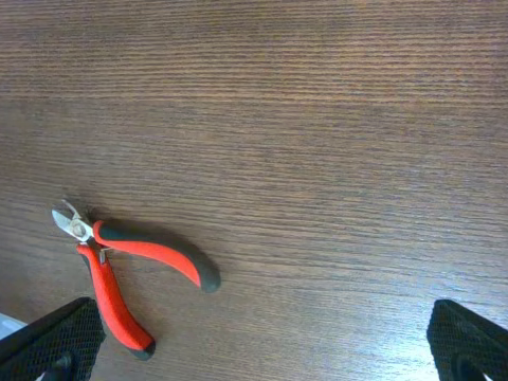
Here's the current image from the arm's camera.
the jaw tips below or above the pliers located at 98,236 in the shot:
below
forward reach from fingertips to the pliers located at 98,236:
0.101 m
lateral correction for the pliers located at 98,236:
left
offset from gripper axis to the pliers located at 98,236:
left by 0.097 m / down by 0.039 m
